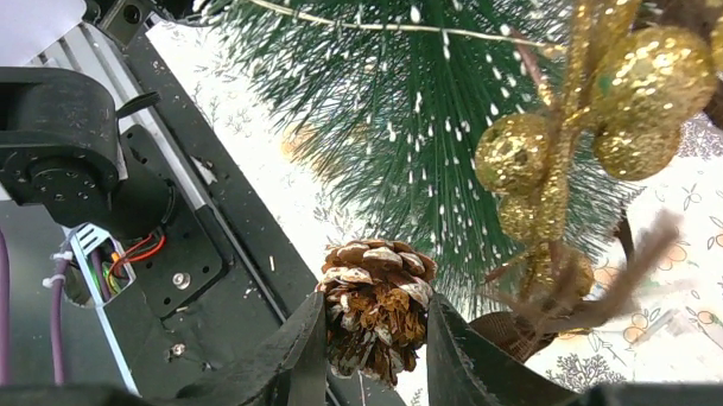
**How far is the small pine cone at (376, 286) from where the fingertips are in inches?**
0.5 inches.

